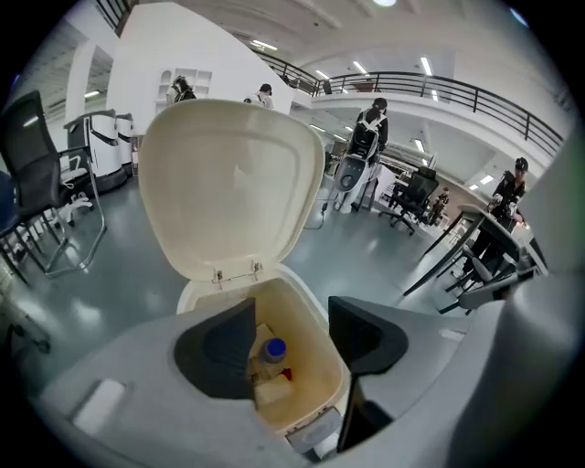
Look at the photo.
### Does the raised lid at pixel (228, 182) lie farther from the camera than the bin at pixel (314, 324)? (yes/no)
No.

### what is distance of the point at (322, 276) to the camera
Approx. 805 millimetres.

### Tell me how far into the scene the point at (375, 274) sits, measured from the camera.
Approx. 911 millimetres.

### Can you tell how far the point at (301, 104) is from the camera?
Approx. 4148 millimetres.

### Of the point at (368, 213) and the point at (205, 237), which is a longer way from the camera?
The point at (368, 213).

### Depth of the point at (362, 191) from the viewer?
Approx. 2067 millimetres.

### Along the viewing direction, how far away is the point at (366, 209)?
Approx. 2294 millimetres.

